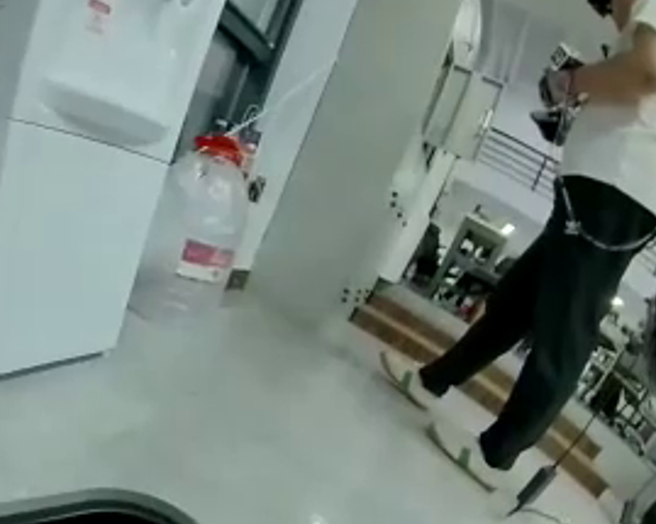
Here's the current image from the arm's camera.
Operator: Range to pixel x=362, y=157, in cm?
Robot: About 169.4 cm from the camera.
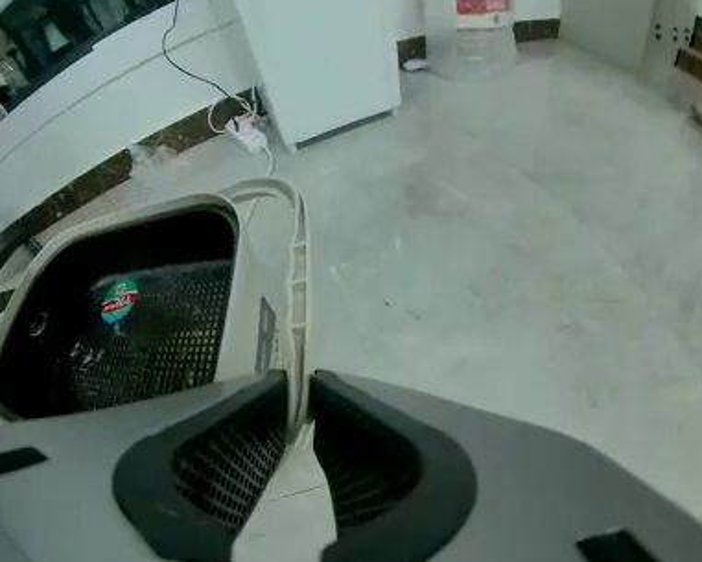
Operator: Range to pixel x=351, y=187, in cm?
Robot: About 50.4 cm from the camera.
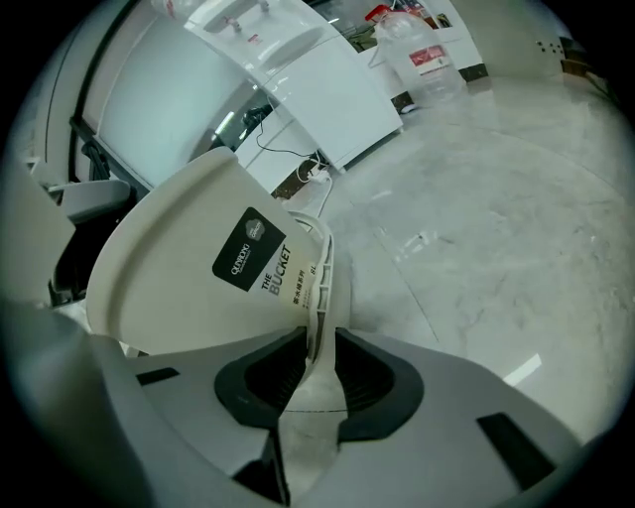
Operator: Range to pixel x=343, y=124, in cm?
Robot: About 39.3 cm from the camera.
